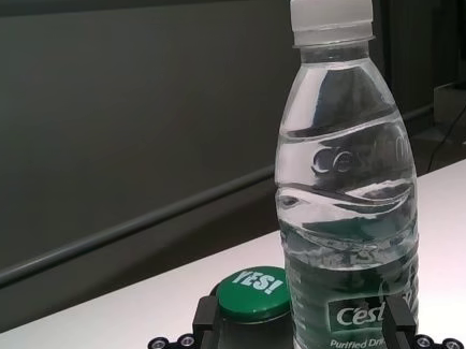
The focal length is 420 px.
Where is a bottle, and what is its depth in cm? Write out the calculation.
Pixel: (346, 205)
Opposite edges: (276, 196), (414, 191)
Size in the image = √((414 − 276)² + (196 − 191)²) = 138 px
Physical size ≈ 5.9 cm
Depth = focal length × physical size / size in the image = 420 × 5.9 / 138 = 18.0 cm
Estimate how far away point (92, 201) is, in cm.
83.0
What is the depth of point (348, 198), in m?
0.170
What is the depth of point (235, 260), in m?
0.458
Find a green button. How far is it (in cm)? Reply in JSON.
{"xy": [253, 294], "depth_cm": 31.3}
